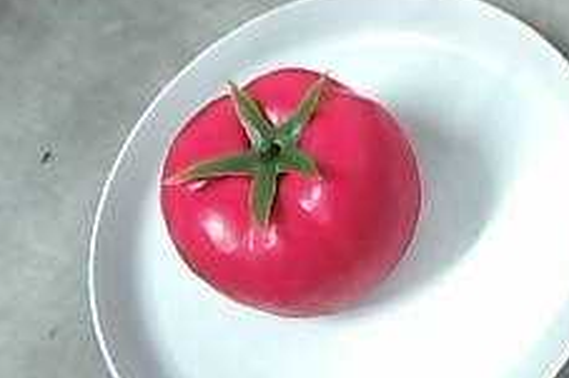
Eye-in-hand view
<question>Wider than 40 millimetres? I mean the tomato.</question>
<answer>yes</answer>
